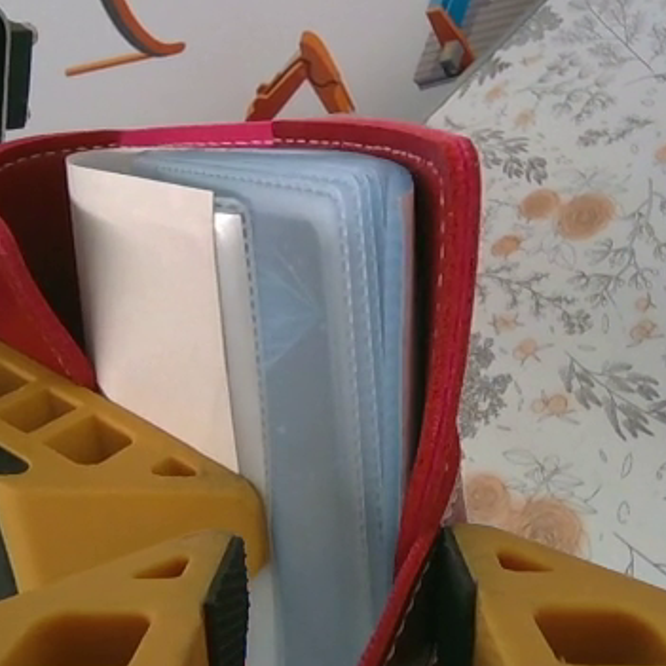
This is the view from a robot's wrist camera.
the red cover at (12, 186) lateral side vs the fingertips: Left
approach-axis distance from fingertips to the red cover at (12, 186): 0.057 meters
